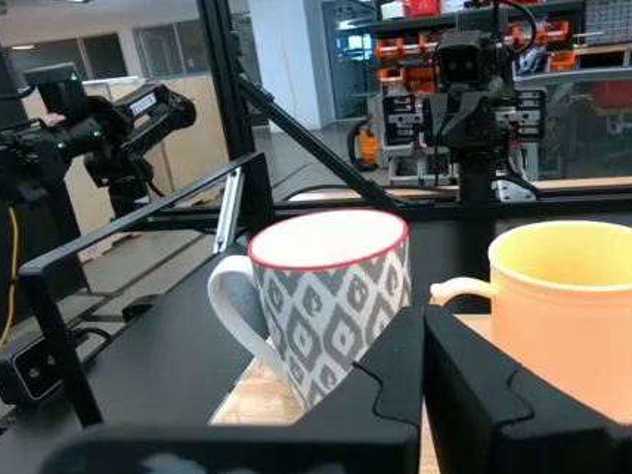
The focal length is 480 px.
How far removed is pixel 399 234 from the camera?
23.9 cm

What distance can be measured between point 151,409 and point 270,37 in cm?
500.2

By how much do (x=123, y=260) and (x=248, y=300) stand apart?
3181 millimetres

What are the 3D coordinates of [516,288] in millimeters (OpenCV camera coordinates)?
(91, 24, 209)

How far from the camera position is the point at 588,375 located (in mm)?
204

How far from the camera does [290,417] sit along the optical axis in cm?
27.9

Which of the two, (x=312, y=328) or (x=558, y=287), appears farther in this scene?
(x=312, y=328)

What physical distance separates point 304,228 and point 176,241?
3333 millimetres

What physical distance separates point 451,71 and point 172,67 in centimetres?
419.7

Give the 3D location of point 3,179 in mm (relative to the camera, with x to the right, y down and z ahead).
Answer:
(-367, -68, 610)

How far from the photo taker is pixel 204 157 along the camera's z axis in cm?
392.3

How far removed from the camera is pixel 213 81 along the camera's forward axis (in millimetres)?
744

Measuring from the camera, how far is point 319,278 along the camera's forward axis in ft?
0.712

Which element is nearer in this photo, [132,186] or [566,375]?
[566,375]

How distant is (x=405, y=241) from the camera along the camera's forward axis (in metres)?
0.236

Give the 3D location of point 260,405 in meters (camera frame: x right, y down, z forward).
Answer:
(-0.033, 0.102, 0.294)

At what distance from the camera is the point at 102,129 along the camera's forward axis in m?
0.805

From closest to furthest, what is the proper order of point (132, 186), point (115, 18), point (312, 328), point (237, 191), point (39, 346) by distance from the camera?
1. point (312, 328)
2. point (39, 346)
3. point (237, 191)
4. point (132, 186)
5. point (115, 18)

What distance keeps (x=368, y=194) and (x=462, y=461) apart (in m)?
0.679

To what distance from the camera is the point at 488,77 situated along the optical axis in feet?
1.642

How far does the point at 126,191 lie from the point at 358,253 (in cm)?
73.0

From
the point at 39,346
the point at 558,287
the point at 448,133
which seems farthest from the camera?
the point at 448,133

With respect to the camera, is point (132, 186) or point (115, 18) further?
point (115, 18)
